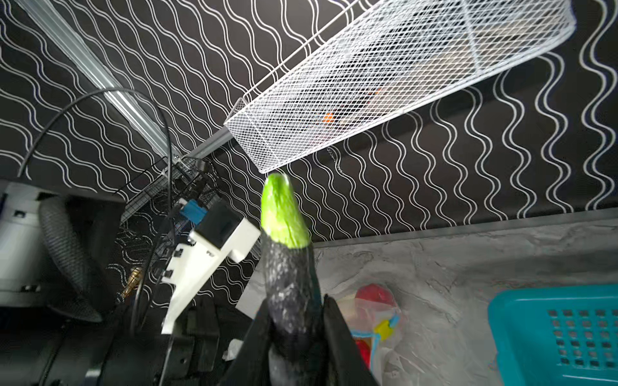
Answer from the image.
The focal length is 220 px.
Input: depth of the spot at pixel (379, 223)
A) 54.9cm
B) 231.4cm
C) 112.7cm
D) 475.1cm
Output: A) 54.9cm
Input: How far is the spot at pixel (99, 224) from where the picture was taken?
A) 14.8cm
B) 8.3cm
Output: A) 14.8cm
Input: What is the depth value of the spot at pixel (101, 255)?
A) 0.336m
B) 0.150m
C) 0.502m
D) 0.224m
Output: B) 0.150m
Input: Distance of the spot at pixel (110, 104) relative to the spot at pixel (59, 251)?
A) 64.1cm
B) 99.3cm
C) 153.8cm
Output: A) 64.1cm
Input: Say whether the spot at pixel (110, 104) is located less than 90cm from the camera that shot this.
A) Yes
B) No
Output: A) Yes
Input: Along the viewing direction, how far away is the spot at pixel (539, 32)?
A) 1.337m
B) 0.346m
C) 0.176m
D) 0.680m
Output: C) 0.176m
